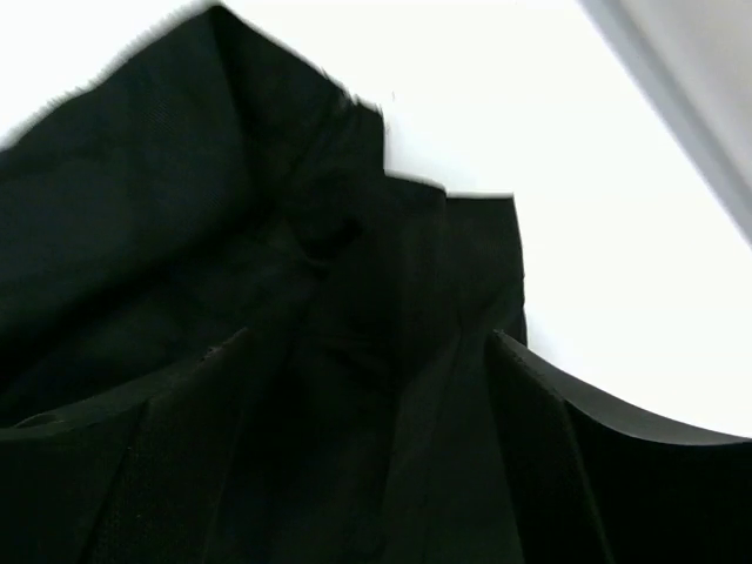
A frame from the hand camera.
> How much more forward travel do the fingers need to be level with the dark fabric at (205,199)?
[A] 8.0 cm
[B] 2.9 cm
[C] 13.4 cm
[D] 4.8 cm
D
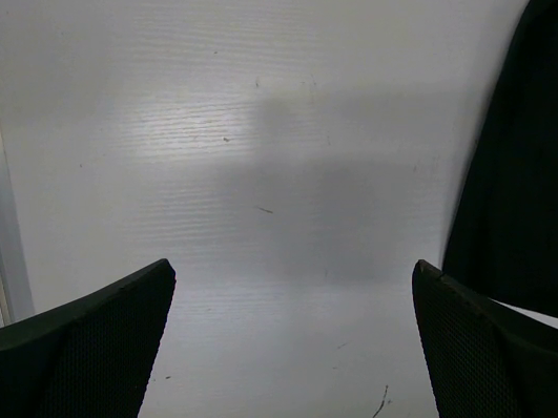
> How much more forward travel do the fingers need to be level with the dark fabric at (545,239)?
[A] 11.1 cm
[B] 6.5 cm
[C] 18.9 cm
A
